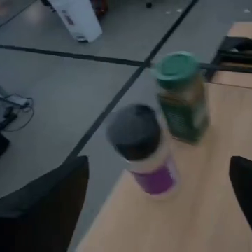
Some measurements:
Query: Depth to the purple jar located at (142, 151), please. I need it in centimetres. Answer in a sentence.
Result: The image puts the purple jar located at (142, 151) at a depth of 17.8 centimetres.
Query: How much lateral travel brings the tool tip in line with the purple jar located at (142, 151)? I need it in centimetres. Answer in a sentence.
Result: The off-center distance of the purple jar located at (142, 151) from the gripper centerline is 0.9 centimetres left.
